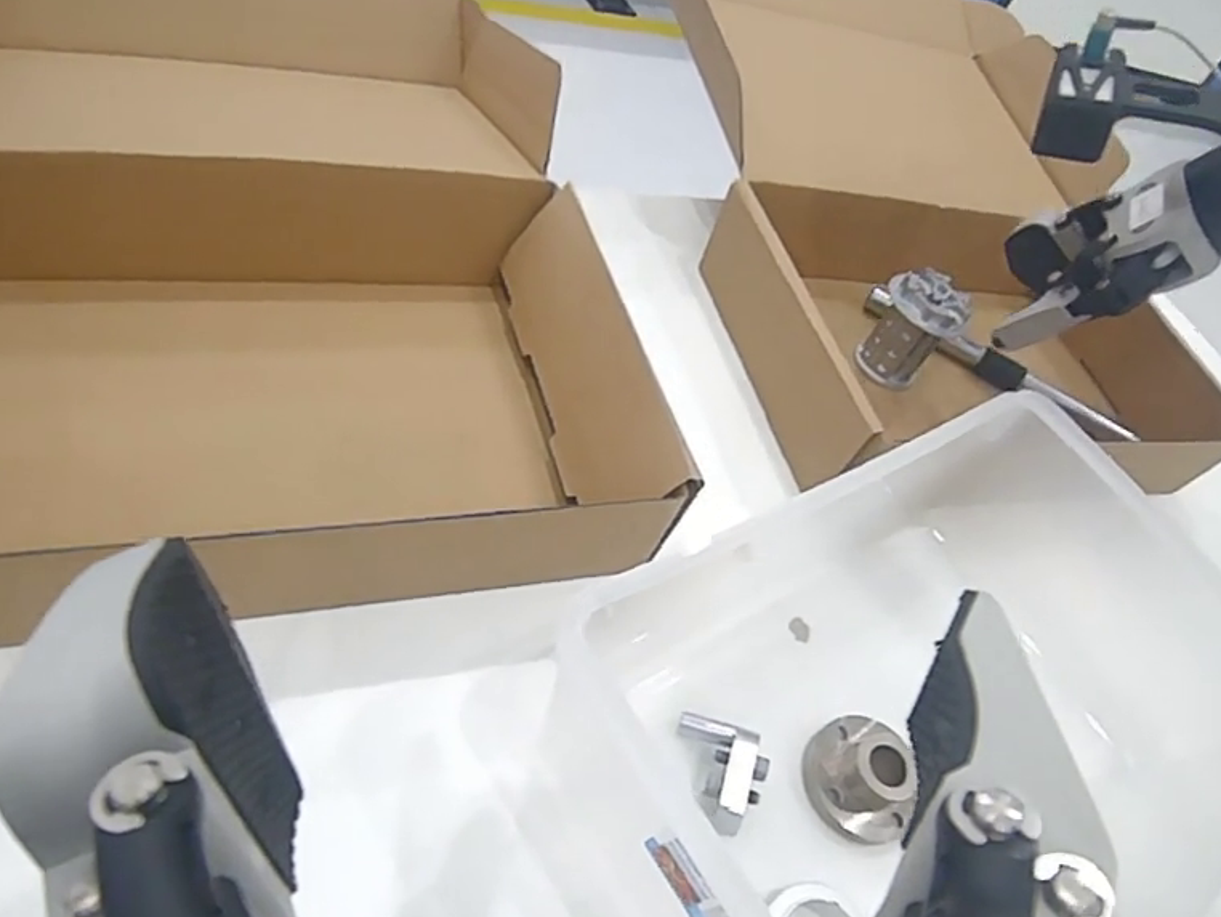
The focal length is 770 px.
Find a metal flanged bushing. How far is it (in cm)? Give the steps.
Pixel: (859, 779)
Edge pixels: (859, 715), (859, 842)
Apparent size = 842 - 715 = 127 px
True size ≈ 5.4 cm
Depth = focal length · true size / apparent size = 770 · 5.4 / 127 = 32.7 cm
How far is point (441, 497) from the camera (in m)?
0.37
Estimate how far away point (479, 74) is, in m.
0.50
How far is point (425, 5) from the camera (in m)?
0.50
